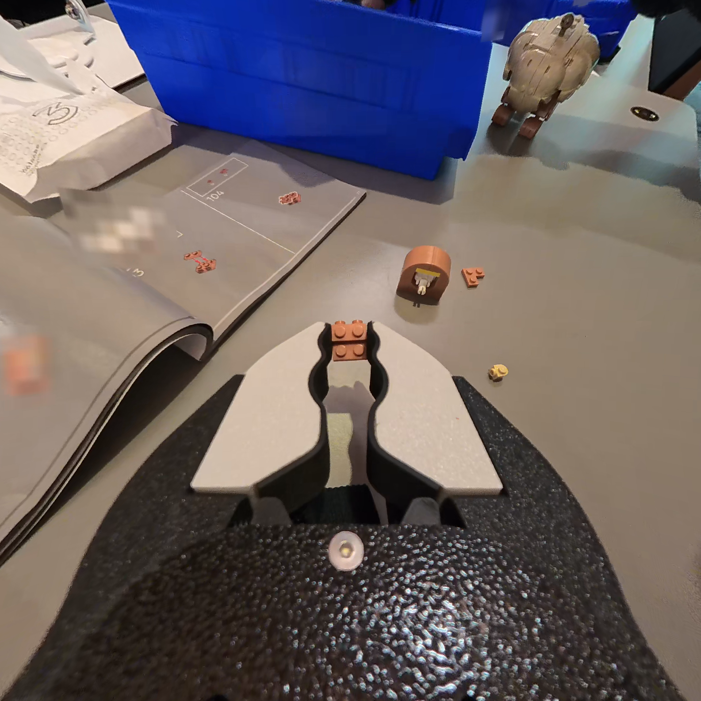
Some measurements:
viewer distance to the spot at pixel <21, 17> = 1228 mm.
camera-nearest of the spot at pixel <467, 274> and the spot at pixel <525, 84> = The spot at pixel <467, 274>.
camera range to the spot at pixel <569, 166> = 309 mm.
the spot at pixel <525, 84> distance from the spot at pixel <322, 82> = 205 mm.
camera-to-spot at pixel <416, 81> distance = 207 mm.
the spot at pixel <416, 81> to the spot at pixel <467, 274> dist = 139 mm.
